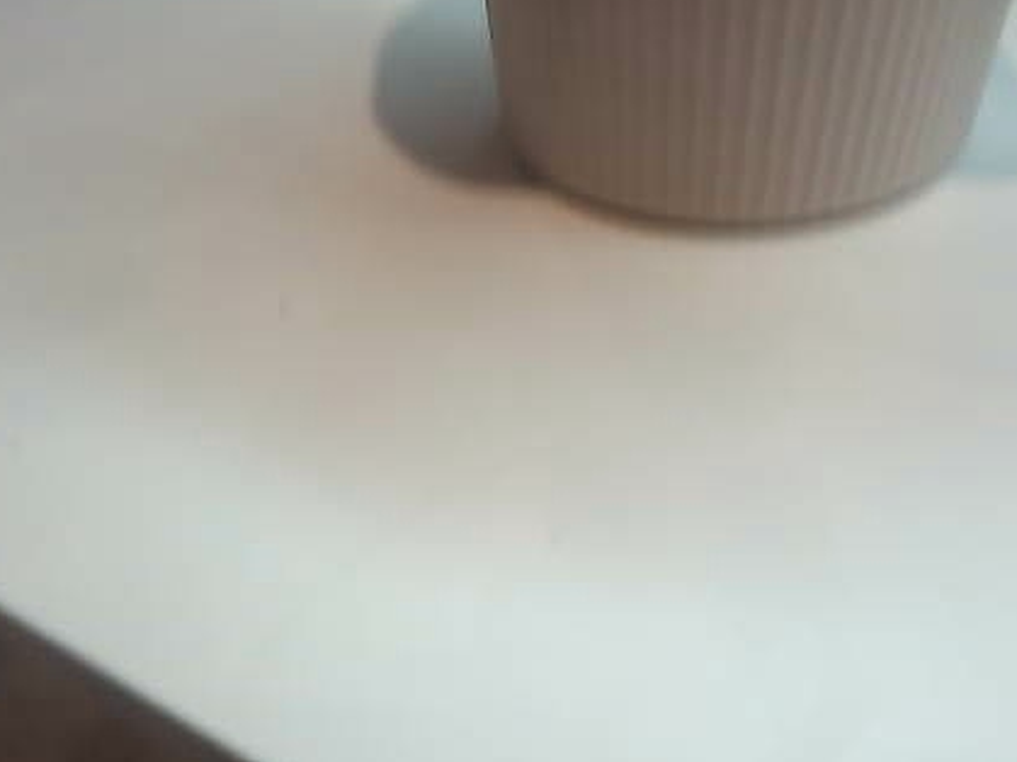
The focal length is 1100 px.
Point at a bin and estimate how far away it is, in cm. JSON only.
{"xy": [756, 76], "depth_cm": 35.5}
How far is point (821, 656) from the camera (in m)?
0.263
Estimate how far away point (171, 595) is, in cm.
29.1
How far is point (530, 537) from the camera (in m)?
0.298
